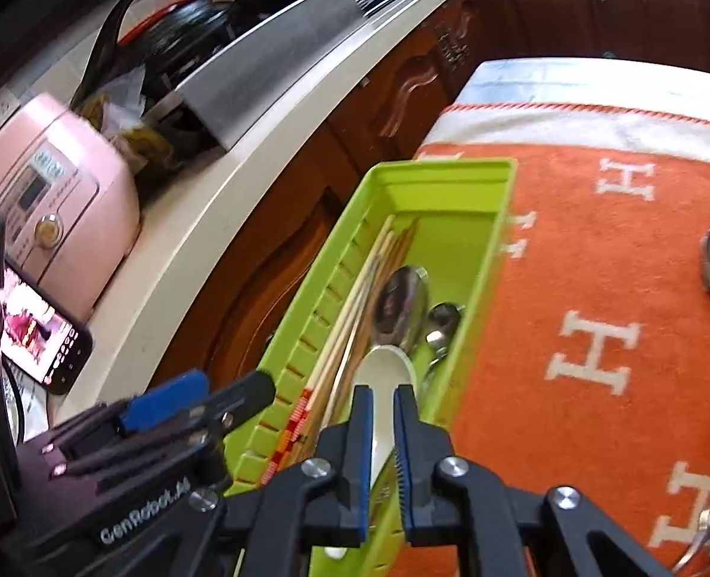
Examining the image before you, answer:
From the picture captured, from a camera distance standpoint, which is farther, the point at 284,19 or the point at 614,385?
the point at 284,19

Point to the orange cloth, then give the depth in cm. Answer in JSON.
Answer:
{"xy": [589, 259], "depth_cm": 19.8}

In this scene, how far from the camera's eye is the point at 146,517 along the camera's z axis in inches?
2.97

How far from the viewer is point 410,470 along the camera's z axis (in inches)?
2.98

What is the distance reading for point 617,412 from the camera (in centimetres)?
14.3

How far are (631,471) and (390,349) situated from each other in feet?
0.485

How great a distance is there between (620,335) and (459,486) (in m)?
0.158

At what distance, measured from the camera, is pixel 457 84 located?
2.107ft

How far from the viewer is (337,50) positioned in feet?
1.356

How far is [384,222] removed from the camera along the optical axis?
291 mm

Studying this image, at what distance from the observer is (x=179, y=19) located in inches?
14.60

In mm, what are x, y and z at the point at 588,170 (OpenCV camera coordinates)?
(183, -96, 235)

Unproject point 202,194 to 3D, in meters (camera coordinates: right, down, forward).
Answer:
(-0.138, -0.086, 0.303)

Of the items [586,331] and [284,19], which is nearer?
[586,331]

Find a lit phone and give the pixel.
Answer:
[43, 337]

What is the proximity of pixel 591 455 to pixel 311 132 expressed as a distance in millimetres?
362

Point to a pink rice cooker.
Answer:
(46, 211)

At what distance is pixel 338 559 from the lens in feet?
0.544

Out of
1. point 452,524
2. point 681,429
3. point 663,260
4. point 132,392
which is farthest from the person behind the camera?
point 132,392

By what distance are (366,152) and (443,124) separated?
129 millimetres
